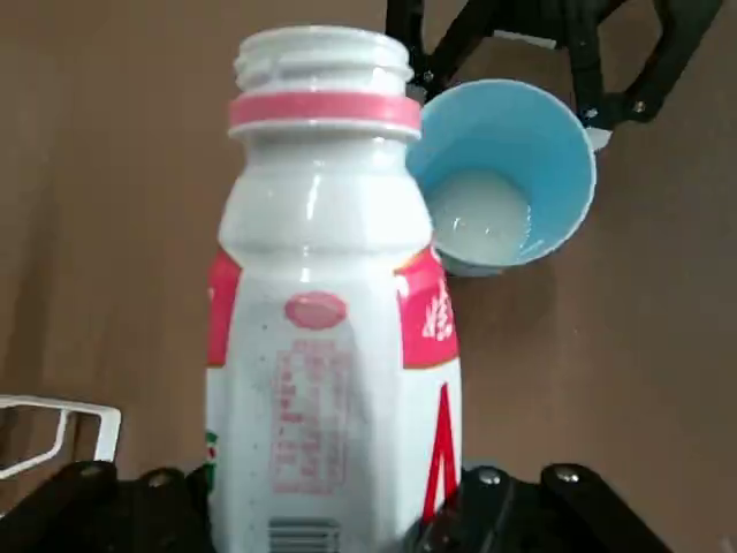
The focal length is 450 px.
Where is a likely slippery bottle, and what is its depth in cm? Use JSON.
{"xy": [334, 394], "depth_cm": 8.4}
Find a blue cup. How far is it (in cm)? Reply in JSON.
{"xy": [504, 129], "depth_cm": 20.8}
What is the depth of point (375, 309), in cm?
8.4
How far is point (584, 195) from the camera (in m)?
0.178
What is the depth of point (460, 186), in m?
0.249
